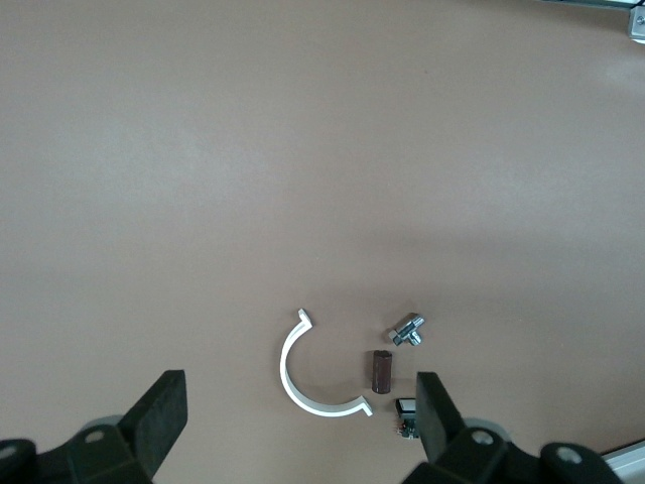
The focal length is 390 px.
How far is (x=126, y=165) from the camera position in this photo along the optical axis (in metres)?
0.566

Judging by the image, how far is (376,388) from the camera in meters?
0.607

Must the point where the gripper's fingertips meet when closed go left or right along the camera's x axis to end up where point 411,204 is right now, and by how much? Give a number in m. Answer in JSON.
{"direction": "right", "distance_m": 0.142}

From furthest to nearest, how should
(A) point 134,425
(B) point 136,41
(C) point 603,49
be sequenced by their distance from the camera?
(C) point 603,49, (B) point 136,41, (A) point 134,425

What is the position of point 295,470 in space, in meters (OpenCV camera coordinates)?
(-0.049, 0.368, 0.637)

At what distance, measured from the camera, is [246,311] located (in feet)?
1.975

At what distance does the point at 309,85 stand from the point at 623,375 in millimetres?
697

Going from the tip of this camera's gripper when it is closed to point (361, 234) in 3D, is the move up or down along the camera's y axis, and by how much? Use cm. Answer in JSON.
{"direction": "up", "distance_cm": 8.0}

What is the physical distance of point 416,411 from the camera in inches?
6.25

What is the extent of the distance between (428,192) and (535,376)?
35.7cm

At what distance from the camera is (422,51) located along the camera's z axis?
57.0 cm

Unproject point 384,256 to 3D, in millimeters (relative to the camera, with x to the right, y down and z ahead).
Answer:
(91, 16, 604)

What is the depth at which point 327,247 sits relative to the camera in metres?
0.597

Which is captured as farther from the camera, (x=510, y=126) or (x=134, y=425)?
(x=510, y=126)

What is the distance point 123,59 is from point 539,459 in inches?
25.51

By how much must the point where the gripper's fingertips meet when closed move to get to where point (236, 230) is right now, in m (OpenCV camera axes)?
(-0.124, -0.086, 0.422)

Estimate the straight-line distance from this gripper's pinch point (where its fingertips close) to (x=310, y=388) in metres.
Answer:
0.487

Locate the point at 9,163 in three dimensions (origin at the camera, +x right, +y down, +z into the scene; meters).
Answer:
(-0.455, -0.119, 0.557)

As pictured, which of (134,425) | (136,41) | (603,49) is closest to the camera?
(134,425)

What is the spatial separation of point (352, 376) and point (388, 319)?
0.110m

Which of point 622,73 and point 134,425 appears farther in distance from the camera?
point 622,73

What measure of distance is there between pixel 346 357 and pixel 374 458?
183 millimetres

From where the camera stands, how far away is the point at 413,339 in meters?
0.604

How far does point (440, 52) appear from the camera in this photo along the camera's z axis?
1.876 feet

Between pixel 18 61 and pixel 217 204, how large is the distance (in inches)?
13.12

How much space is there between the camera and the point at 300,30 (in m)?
0.557
